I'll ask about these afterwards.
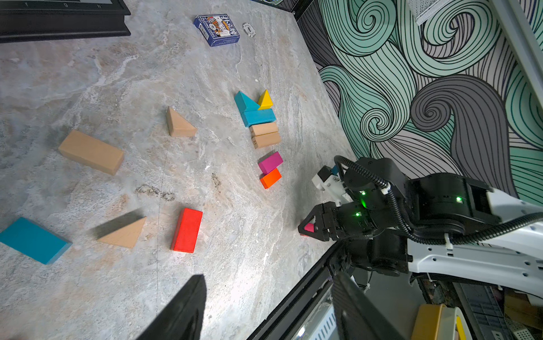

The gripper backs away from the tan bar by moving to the right.
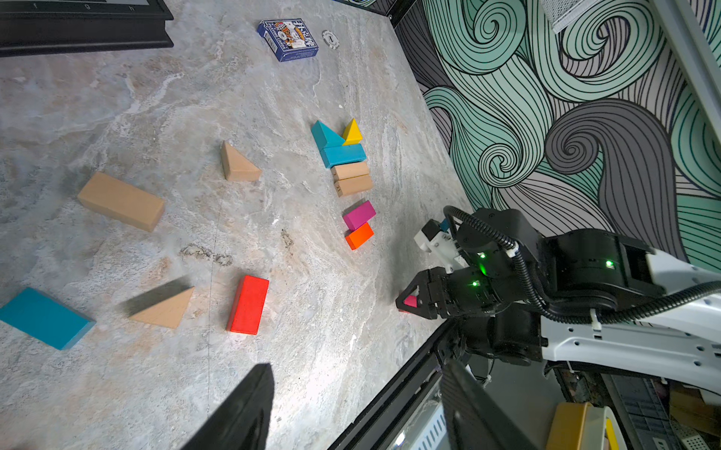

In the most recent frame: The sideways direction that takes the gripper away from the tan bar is right.
